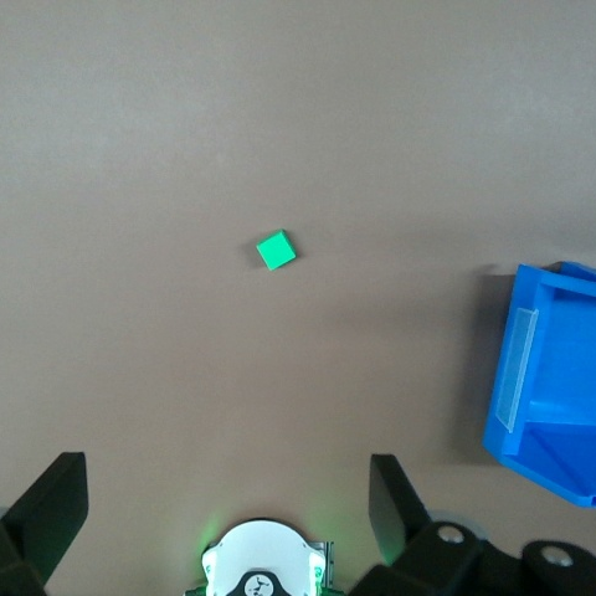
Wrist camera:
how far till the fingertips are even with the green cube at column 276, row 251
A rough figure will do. Approx. 0.43 meters.
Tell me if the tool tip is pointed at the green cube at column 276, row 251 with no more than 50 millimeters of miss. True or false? False
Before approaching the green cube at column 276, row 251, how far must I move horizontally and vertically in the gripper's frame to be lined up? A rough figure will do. 0.03 meters right, 0.09 meters up.
